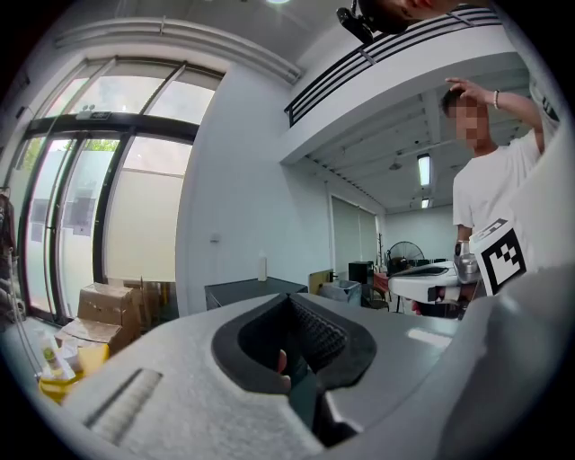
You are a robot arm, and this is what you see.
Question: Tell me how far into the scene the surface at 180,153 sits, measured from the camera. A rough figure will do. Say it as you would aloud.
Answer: one hundred thirty-three centimetres

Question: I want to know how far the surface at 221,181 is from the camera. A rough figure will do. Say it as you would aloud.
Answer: one hundred thirty-six centimetres

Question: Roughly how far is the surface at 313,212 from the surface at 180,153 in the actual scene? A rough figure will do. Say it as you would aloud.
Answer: two hundred thirteen centimetres

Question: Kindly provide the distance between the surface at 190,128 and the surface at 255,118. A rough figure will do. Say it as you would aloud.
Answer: ninety-six centimetres

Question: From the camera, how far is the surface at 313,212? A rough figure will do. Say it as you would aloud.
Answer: two hundred twenty-two centimetres

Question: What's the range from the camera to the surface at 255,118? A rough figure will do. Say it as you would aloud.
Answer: one hundred sixty-nine centimetres

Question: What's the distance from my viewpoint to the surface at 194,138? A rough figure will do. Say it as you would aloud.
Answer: one hundred thirty-eight centimetres

